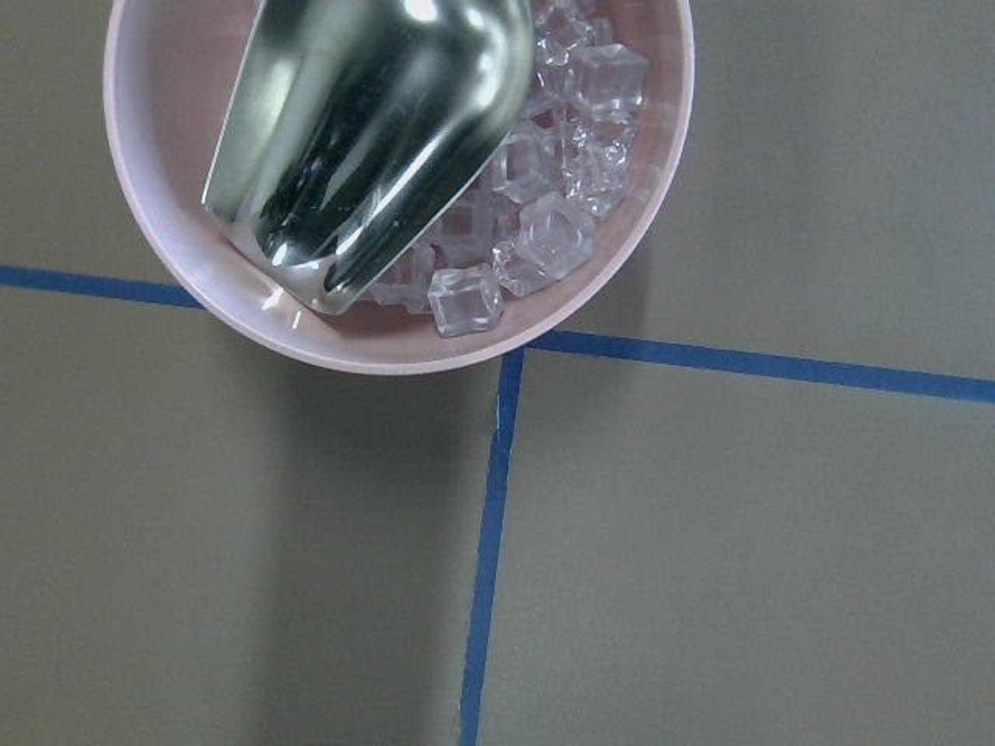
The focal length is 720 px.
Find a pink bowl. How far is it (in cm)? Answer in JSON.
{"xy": [174, 50], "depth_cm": 27.2}
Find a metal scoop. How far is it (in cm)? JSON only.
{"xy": [370, 108], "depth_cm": 25.4}
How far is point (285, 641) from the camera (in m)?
0.349
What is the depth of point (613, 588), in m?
0.336
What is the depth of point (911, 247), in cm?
32.1
